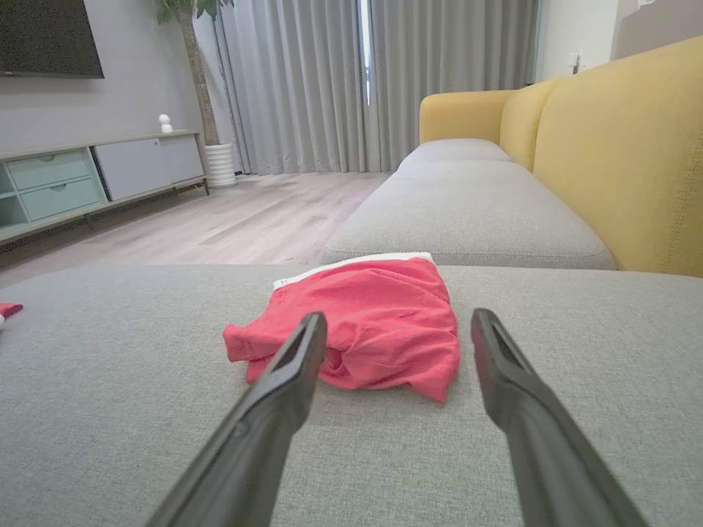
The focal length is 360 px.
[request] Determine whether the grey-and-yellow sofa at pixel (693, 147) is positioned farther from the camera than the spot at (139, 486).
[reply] Yes
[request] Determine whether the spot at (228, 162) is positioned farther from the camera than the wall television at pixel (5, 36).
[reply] Yes
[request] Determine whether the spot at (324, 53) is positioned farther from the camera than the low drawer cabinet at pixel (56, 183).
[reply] Yes
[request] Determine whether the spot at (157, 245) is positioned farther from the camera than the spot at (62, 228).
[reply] No
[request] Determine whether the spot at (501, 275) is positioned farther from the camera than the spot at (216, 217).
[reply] No
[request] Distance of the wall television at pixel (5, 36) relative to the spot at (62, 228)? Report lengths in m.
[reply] 1.03
